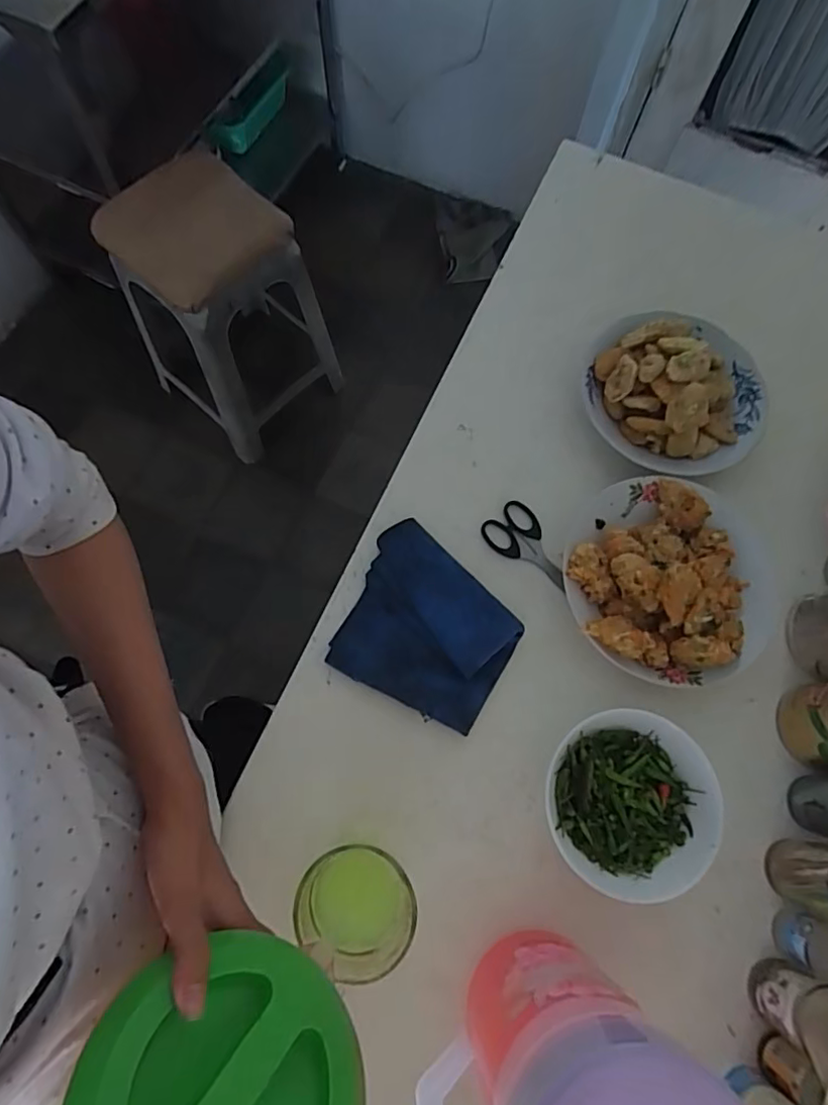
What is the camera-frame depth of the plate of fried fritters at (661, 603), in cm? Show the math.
Edge pixels: (564, 583), (767, 583)
Real size across the view ≈ 19.0 cm
Apparent size = 767 - 564 = 203 px
Focal length ≈ 570 px
Distance = focal length × real size / apparent size = 570 × 19.0 / 203 = 53.3 cm
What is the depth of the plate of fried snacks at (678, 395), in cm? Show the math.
Edge pixels: (584, 394), (765, 394)
Real size across the view ≈ 18.8 cm
Apparent size = 765 - 584 = 181 px
Distance = focal length × real size / apparent size = 570 × 18.8 / 181 = 59.2 cm
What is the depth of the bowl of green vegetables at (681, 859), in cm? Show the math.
Edge pixels: (634, 708), (634, 904)
Real size across the view ≈ 16.8 cm
Apparent size = 904 - 708 = 196 px
Distance = focal length × real size / apparent size = 570 × 16.8 / 196 = 48.9 cm
